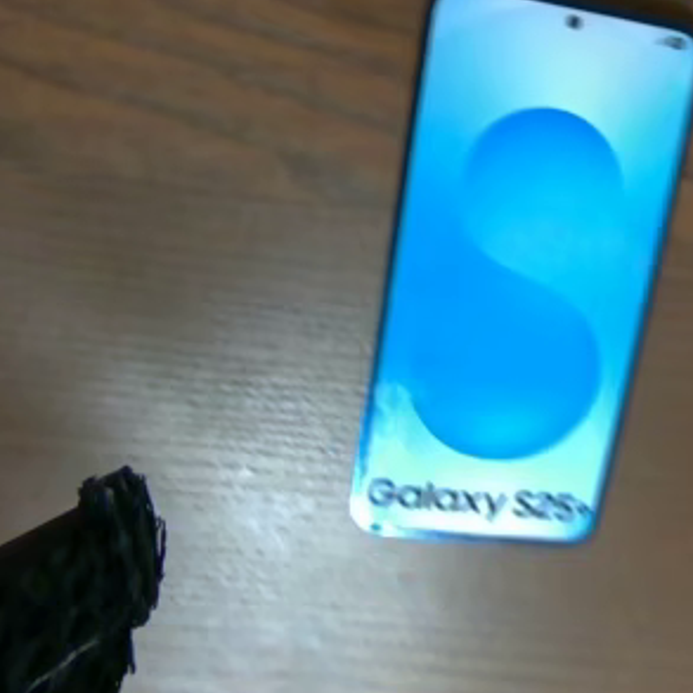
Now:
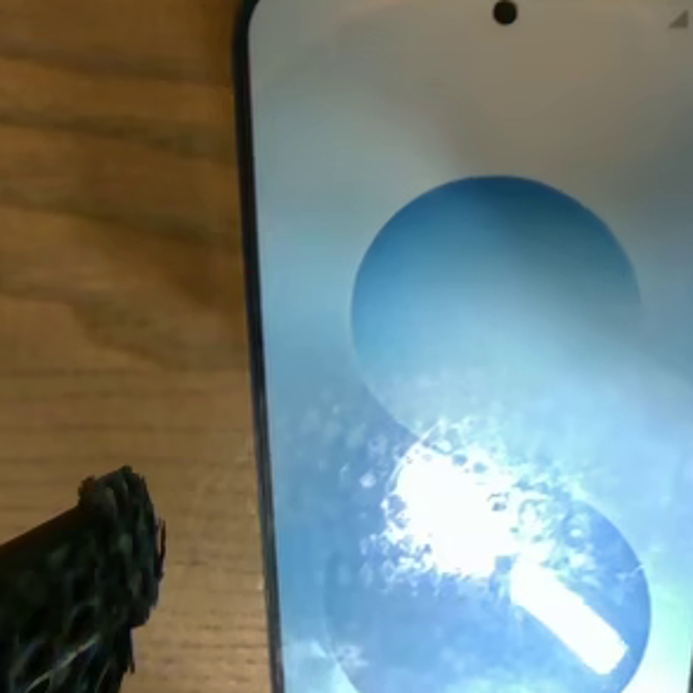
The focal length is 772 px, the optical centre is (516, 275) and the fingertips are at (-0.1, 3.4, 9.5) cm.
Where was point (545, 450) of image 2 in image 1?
[551, 266]
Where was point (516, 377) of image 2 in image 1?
[541, 222]
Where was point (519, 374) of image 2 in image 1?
[545, 222]
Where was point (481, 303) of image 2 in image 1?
[533, 179]
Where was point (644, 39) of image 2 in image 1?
[640, 48]
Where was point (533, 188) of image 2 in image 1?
[574, 119]
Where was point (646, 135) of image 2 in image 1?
[634, 100]
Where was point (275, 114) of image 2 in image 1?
[443, 57]
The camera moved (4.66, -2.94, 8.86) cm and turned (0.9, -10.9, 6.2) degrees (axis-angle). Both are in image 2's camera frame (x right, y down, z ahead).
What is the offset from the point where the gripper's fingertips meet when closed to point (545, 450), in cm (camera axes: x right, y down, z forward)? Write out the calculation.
In image 1: (551, 266)
Lens distortion: small
With the camera's turn undone = (551, 266) rotated by (-0.9, 10.9, -6.2) degrees = (700, 266)
Shift in y = 266 − 450 = -184 px
Pixels from centre = 266 − 275 = -9 px
Depth = (focal length × move down − pixels from centre × move ahead) ÷ shift = (772 × (-2.94) − (-9) × 8.86) ÷ (-184) = (-2269.68 − (-79.74)) ÷ (-184) = -2189.94 ÷ (-184) = 11.9 cm
Right of the camera = (x − centre x) × depth ÷ focal length = (545 − 516) × 11.9 ÷ 772 = 0.4 cm
Down from the camera = (y − centre y) × depth ÷ focal length = (450 − 275) × 11.9 ÷ 772 = 2.7 cm
Offset = (right, down, depth) − fingertips = (0.4, 2.7, 11.9) − (-0.1, 3.4, 9.5) = (0.5, -0.7, 2.4) cm
Between the fingers? no
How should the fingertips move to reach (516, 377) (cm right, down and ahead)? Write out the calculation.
In image 1: (541, 222)
Lens distortion: small
With the camera's turn undone = (541, 222) rotated by (-0.9, 10.9, -6.2) degrees = (685, 223)
Shift in x = 685 − 516 = 169 px
Pixels from centre = 685 − 516 = 169 px
Depth = (focal length × move right − pixels from centre × move ahead) ÷ shift = (772 × 4.66 − 169 × 8.86) ÷ 169 = (3597.52 − 1497.34) ÷ 169 = 2100.18 ÷ 169 = 12.4 cm
Right of the camera = (x − centre x) × depth ÷ focal length = (516 − 516) × 12.4 ÷ 772 = 0.0 cm
Down from the camera = (y − centre y) × depth ÷ focal length = (377 − 275) × 12.4 ÷ 772 = 1.6 cm
Offset = (right, down, depth) − fingertips = (0.0, 1.6, 12.4) − (-0.1, 3.4, 9.5) = (0.1, -1.8, 2.9) cm
Between the fingers? no
